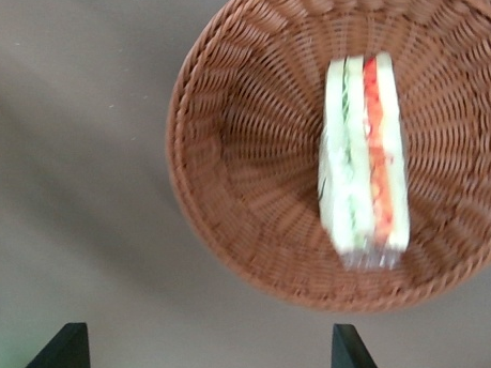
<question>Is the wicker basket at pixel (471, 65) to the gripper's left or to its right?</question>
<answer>right</answer>
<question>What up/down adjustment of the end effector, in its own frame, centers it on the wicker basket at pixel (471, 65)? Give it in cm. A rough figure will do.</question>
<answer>up 13 centimetres</answer>
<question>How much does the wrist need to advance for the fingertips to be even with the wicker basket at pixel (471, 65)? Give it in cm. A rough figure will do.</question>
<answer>18 centimetres</answer>
